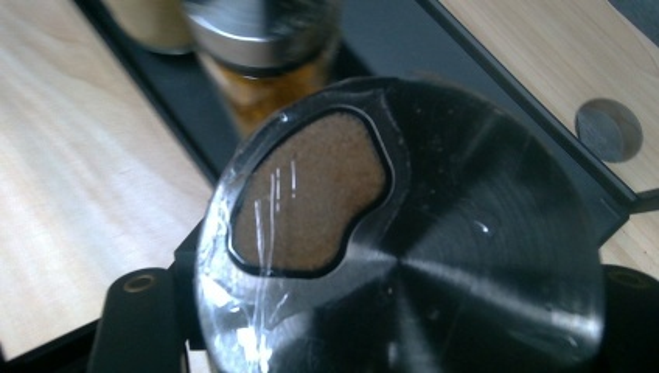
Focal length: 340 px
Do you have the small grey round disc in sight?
Yep.
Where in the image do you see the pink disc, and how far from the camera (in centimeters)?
This photo doesn't show any pink disc.
